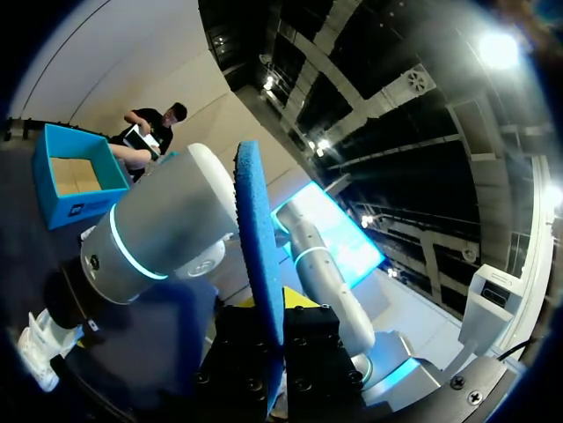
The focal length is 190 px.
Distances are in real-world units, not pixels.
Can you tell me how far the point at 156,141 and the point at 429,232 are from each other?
6093mm

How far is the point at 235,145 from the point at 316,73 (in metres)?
3.40

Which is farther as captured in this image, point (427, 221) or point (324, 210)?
point (427, 221)

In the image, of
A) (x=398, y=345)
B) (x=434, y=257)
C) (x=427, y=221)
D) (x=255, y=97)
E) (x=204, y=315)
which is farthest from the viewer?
(x=255, y=97)

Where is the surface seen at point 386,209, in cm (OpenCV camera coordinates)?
(342.7, -21.3, 529.5)

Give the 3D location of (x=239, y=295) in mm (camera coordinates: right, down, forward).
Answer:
(-497, 981, 2113)

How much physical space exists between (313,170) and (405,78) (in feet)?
16.55

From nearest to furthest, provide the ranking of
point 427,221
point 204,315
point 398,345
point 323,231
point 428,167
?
point 398,345 → point 204,315 → point 323,231 → point 428,167 → point 427,221

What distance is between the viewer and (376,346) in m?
0.40

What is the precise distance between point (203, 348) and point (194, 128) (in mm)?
2512

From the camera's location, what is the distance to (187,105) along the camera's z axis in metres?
2.00

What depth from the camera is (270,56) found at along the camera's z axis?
13.842 ft

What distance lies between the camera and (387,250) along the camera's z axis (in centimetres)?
615.4

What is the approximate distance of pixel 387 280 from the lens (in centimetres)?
224.2

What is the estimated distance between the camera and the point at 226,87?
214.5cm

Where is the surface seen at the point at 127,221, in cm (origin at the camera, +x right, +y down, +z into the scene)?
(-12.8, 0.5, 11.8)

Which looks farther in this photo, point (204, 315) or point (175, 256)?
point (204, 315)

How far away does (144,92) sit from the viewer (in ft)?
4.64

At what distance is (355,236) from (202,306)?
1.29 meters

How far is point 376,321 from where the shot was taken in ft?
6.78

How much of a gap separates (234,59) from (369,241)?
6391 mm

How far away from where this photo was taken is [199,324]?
0.64 meters

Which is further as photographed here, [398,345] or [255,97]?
[255,97]
